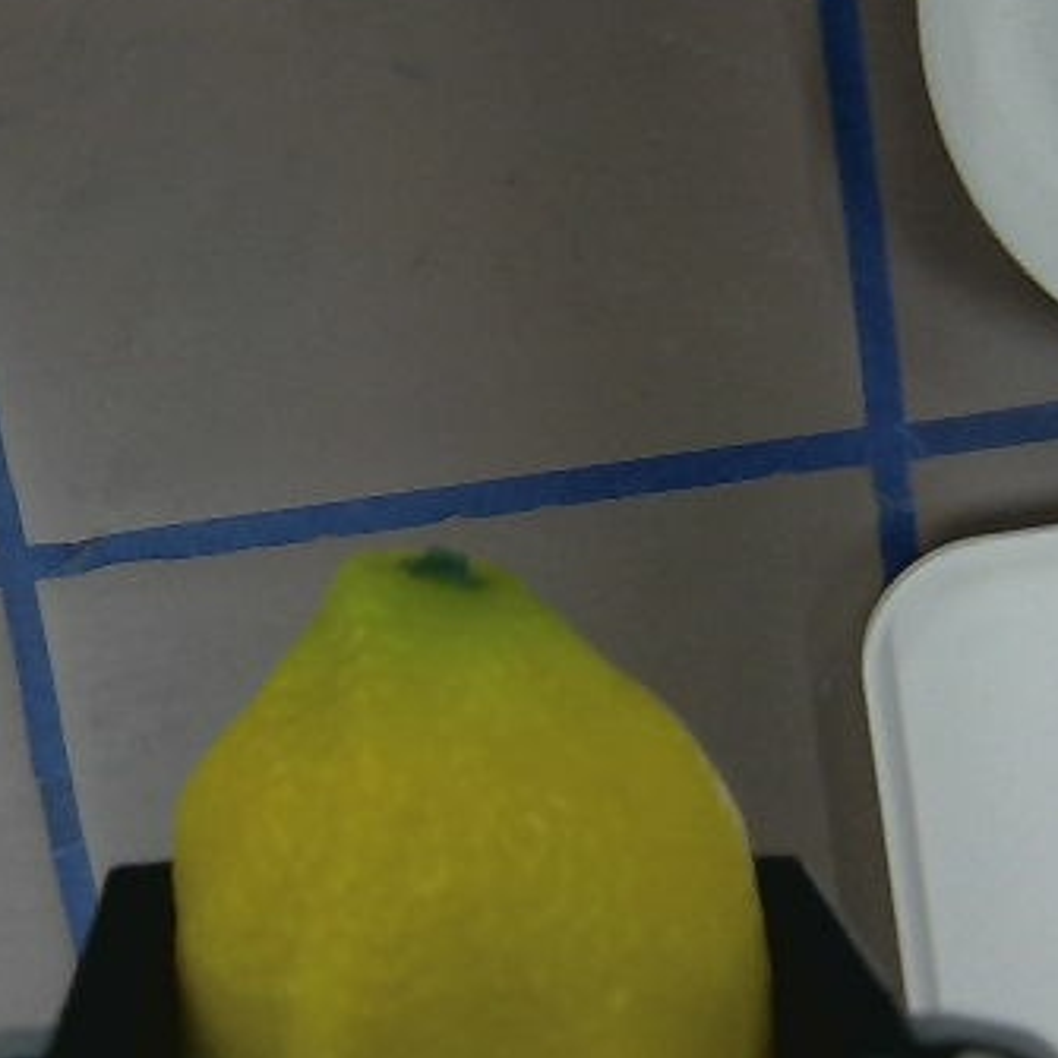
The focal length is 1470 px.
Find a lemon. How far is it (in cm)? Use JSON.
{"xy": [475, 930], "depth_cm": 12.6}
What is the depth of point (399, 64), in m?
0.371
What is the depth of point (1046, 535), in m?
0.379
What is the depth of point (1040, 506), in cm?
38.2
